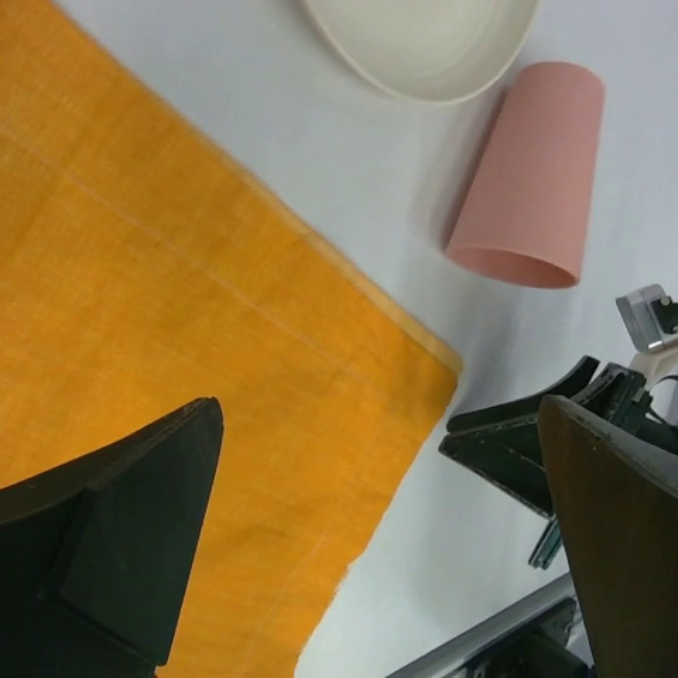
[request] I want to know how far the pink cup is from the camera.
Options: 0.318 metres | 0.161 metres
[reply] 0.318 metres
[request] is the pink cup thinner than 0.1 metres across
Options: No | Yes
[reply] Yes
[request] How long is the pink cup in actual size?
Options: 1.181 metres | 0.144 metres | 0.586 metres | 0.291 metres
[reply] 0.144 metres
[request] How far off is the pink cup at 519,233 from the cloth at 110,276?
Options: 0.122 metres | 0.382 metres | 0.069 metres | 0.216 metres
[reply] 0.216 metres
